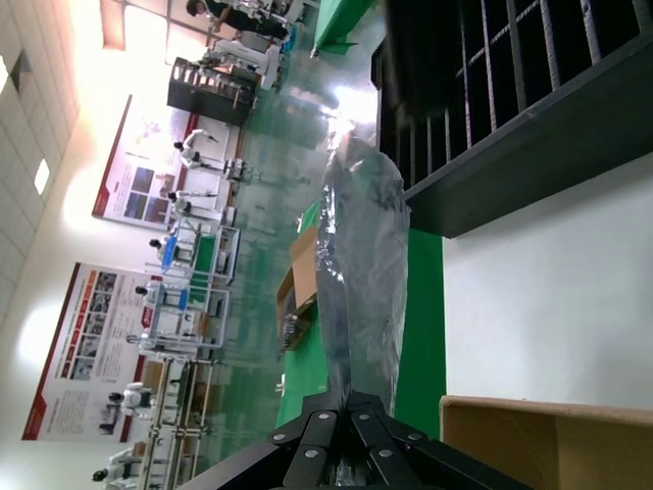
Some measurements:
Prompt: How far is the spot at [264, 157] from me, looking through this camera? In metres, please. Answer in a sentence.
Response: The spot at [264, 157] has a depth from the camera of 6.223 metres.

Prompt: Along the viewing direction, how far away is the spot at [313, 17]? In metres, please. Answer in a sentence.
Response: In this image, the depth of the spot at [313, 17] is roughly 5.143 metres.

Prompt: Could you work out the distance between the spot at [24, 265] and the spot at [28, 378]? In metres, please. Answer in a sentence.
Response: The straight-line distance between the spot at [24, 265] and the spot at [28, 378] is 1.748 metres.

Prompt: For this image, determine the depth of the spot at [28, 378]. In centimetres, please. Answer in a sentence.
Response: The distance from the camera to the spot at [28, 378] is 612.5 centimetres.

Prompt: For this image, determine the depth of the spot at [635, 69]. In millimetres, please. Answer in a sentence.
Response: The camera sees the spot at [635, 69] at a depth of 310 millimetres.

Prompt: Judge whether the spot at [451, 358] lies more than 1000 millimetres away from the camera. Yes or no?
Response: no

